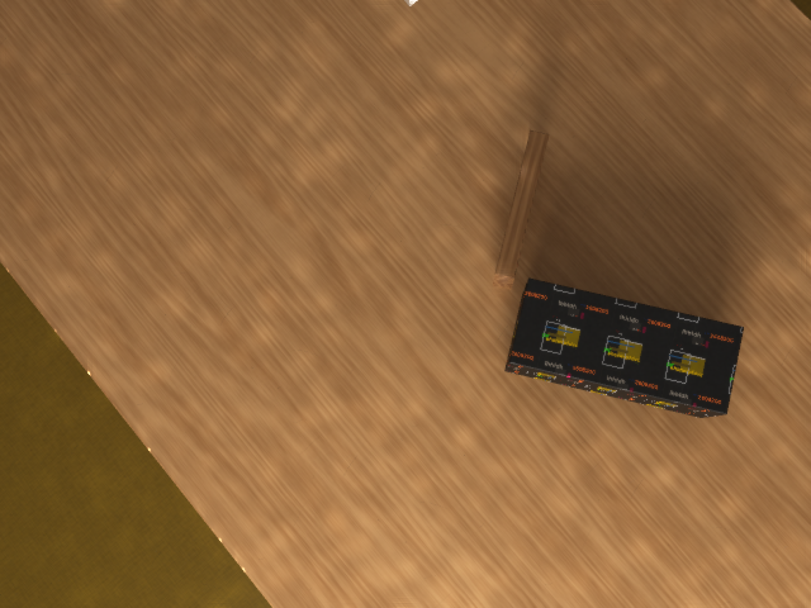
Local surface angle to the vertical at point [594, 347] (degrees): 90 deg
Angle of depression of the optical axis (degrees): 80 deg
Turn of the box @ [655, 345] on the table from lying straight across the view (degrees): 14 deg
